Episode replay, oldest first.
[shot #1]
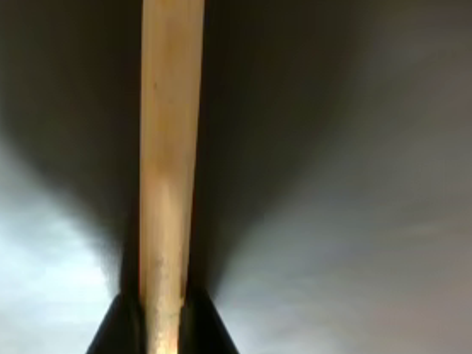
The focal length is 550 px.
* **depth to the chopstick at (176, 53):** 7.1cm
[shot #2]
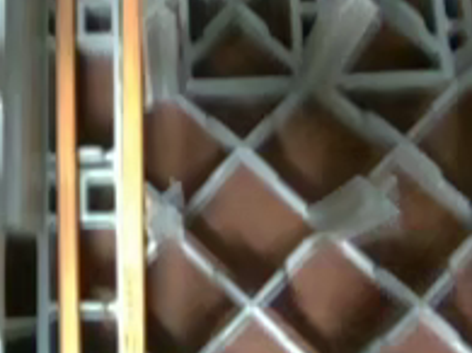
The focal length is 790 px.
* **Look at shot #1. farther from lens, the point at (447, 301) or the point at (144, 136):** the point at (447, 301)
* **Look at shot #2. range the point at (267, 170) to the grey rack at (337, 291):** 5.1cm
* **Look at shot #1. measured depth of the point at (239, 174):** 8.5cm
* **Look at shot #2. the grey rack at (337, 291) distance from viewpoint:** 29.2cm
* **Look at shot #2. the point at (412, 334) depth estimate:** 29.1cm
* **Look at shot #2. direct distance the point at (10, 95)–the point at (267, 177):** 9.4cm
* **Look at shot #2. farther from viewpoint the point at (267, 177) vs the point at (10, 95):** the point at (267, 177)
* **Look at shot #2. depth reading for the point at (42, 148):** 27.1cm
